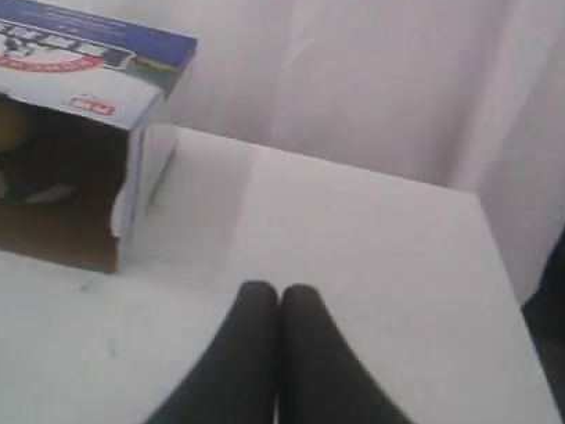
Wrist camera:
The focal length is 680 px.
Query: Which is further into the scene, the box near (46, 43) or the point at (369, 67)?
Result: the point at (369, 67)
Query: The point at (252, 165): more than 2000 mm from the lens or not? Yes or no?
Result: no
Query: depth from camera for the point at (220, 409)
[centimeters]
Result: 8 cm
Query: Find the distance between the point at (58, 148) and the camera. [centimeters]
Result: 68 cm
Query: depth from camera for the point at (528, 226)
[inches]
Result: 33 in
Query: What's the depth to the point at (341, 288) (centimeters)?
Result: 60 cm
